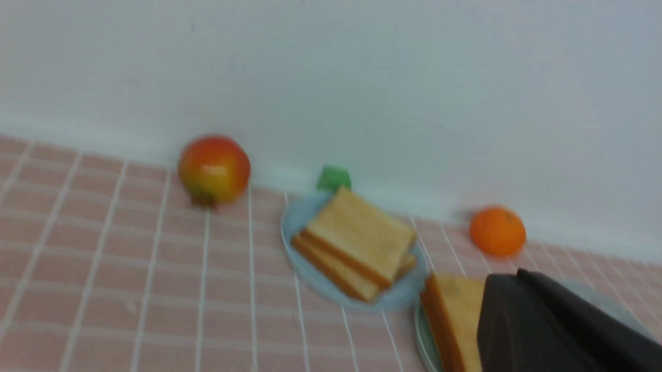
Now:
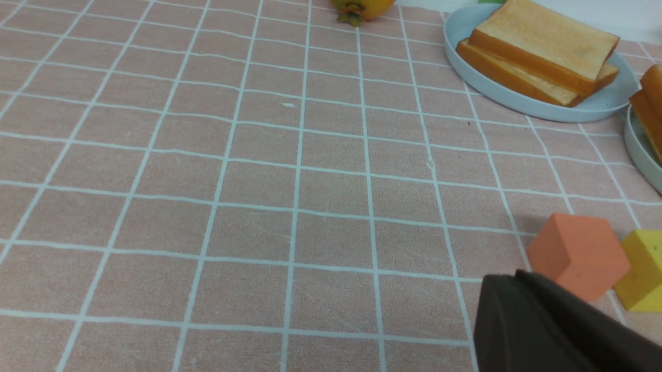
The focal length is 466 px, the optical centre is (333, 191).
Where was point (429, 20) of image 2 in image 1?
[274, 202]
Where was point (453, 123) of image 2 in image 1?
[280, 317]
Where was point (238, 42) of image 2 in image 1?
[91, 232]
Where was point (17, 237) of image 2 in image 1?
out of view
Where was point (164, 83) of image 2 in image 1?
[7, 288]
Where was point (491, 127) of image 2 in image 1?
[312, 317]
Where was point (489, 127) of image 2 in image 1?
[310, 317]
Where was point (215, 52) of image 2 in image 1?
[65, 246]
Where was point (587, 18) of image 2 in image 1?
[401, 203]
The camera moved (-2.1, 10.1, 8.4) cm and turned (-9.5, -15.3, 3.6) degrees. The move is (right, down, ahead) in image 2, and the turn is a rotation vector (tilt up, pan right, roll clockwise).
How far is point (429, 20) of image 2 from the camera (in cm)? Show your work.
In image 1: (274, 202)
Lens distortion: small
With the camera's turn undone = (274, 202) rotated by (9.5, 15.3, -3.6) degrees = (398, 124)
Shift in y = 124 - 20 = 104 px
Pixels from centre = 124 - 191 = -67 px
Depth = (focal length * move down - pixels from centre * move ahead) / shift = (466 * 10.1 - (-67) * 8.4) / 104 = (4706.6 - (-562.8)) / 104 = 5269.4 / 104 = 50.7 cm
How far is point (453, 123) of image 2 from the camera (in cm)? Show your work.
In image 1: (280, 317)
Lens distortion: small
With the camera's turn undone = (280, 317) rotated by (9.5, 15.3, -3.6) degrees = (411, 236)
Shift in y = 236 - 123 = 113 px
Pixels from centre = 236 - 191 = 45 px
Depth = (focal length * move down - pixels from centre * move ahead) / shift = (466 * 10.1 - 45 * 8.4) / 113 = (4706.6 - 378) / 113 = 4328.6 / 113 = 38.3 cm
